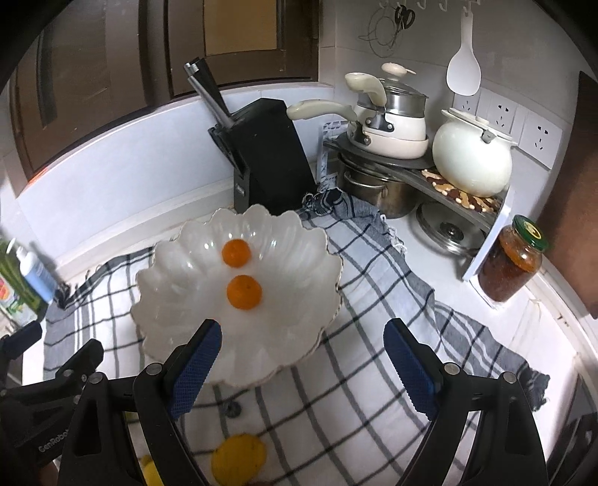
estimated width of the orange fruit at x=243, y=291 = 5 cm
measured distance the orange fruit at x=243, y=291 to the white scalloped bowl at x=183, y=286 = 11 cm
